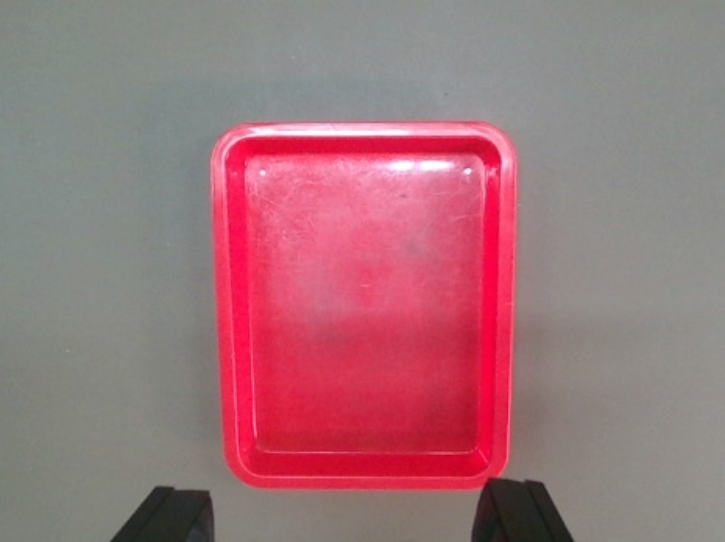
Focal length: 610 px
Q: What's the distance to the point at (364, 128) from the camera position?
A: 53.6 centimetres.
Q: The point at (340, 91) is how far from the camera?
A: 55.3 centimetres.
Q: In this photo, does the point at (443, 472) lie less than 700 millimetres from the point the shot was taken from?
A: Yes.
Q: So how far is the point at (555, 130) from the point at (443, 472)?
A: 33.4 centimetres.
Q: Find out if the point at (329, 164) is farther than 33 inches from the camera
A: No.
